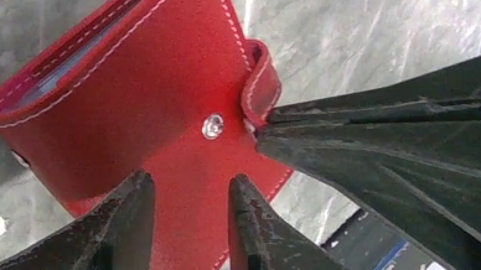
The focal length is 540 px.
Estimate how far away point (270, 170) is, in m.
0.200
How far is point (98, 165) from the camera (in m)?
0.147
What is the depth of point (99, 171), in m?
0.148
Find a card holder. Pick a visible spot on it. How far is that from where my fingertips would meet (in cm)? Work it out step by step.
Where the fingertips would meet: at (189, 181), depth: about 14.9 cm
Card holder: at (123, 83), depth: about 14.3 cm
Ahead = object depth - fingertip depth = 14.3 - 14.9 = -0.6 cm
Right of the fingertips: about -1.8 cm
Down from the fingertips: about -2.7 cm
Distance = sqrt(ahead^2 + right^2 + down^2) = sqrt((-0.6)^2 + (-1.8)^2 + (-2.7)^2) = 3.3 cm
